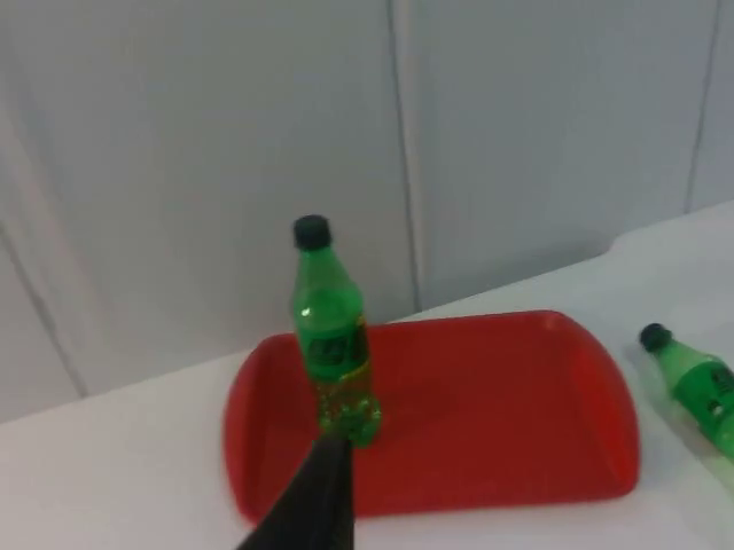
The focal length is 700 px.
> Give your best guess for how wide the upright bottle is.
0.059 meters
> Between the upright bottle and the tray, what's closest to the camera?
The upright bottle
